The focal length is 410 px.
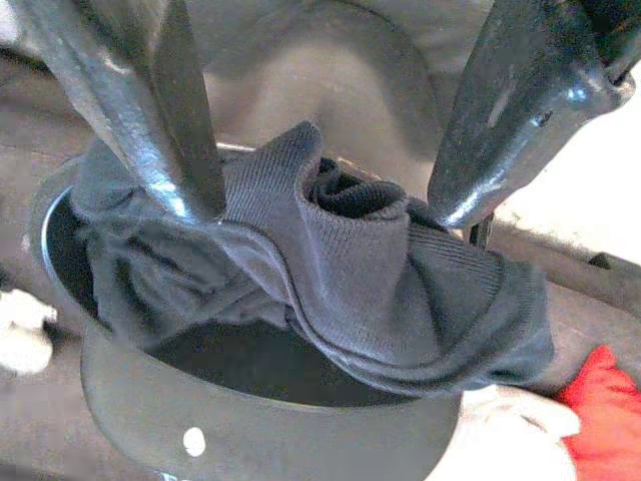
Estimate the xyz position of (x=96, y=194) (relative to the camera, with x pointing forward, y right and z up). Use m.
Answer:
(0.170, -0.093, 0.017)

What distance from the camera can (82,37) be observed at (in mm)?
54

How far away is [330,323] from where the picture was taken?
140mm

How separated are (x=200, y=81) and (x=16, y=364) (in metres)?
0.86

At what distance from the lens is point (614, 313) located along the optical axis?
69.4 cm

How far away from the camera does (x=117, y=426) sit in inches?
13.81

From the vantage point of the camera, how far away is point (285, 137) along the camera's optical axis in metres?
0.12

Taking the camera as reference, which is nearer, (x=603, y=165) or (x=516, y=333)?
(x=516, y=333)

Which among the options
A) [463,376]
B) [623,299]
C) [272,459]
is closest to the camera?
[463,376]

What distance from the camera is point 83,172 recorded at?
0.16m

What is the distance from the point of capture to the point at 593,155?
75.0 centimetres

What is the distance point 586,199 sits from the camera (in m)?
0.73

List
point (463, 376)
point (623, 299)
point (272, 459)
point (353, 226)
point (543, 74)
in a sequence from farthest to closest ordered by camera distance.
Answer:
point (623, 299), point (272, 459), point (463, 376), point (353, 226), point (543, 74)

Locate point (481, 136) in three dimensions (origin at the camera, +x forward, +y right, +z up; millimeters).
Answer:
(76, 30, 18)

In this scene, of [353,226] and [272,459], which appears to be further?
[272,459]

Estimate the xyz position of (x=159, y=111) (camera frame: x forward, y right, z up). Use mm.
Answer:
(64, -25, 19)

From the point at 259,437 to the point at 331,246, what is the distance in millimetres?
282

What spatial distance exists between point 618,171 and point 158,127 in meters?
0.89

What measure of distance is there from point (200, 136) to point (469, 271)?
0.11 m

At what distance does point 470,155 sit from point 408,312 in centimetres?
8.1

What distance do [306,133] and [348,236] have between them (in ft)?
0.11

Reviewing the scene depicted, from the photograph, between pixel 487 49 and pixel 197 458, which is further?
pixel 197 458

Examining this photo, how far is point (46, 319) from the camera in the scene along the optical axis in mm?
784
